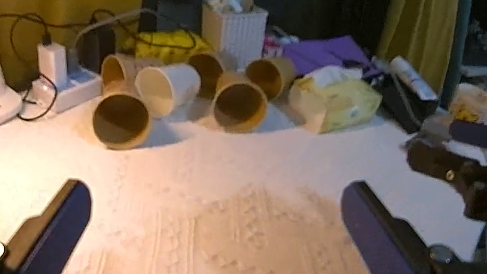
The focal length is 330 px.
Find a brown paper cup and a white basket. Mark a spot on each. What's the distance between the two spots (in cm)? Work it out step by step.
Brown paper cup: at (238, 104), depth ≈ 45.6 cm
White basket: at (235, 34), depth ≈ 57.3 cm
Difference in the image plane ≈ 12.1 cm
Depth difference = 57.3 − 45.6 = 11.7 cm
Distance = √(difference in the image plane² + depth difference²) = √(12.1² + 11.7²) = 16.8 cm
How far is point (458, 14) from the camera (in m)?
0.913
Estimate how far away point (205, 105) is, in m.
0.498
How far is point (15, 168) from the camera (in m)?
0.314
